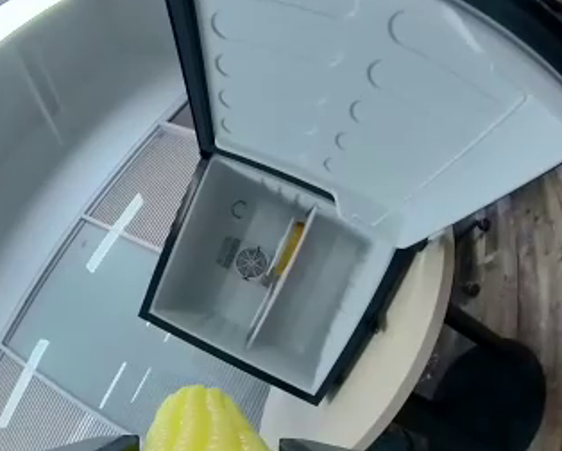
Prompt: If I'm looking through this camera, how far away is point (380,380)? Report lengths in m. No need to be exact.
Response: It's 0.42 metres away.

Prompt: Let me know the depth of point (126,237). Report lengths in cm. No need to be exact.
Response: The depth is 166 centimetres.

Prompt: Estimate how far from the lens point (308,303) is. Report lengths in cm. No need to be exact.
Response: 73 centimetres from the camera.

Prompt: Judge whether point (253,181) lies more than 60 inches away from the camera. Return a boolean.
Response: False

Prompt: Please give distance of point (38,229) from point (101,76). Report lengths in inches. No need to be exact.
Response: My estimate is 76 inches.

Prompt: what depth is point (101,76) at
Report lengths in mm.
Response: I'd estimate 2505 millimetres.

